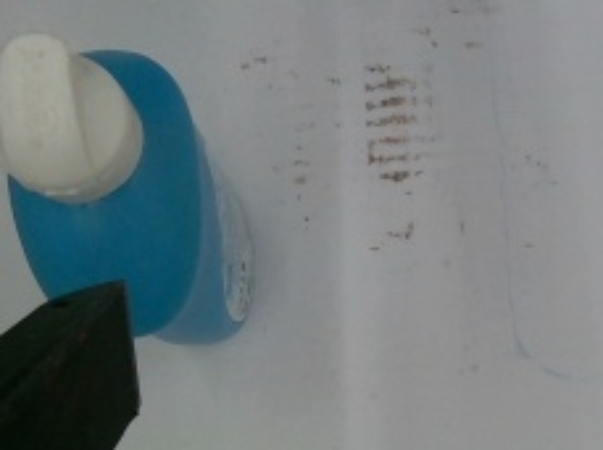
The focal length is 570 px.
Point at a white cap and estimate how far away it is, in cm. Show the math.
Location: (64, 140)
Edge pixels: (22, 184), (95, 65)
Apparent size = sqrt((95 - 22)^2 + (184 - 65)^2) = 140 px
Actual size: about 3.2 cm
Depth = focal length * actual size / apparent size = 570 * 3.2 / 140 = 13.0 cm
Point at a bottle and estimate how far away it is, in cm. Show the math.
Location: (127, 211)
Edge pixels: (19, 238), (201, 147)
Apparent size = sqrt((201 - 19)^2 + (238 - 147)^2) = 203 px
Actual size: about 5.5 cm
Depth = focal length * actual size / apparent size = 570 * 5.5 / 203 = 15.4 cm
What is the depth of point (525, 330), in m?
0.319
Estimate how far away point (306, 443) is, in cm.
30.5
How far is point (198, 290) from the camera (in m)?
0.179
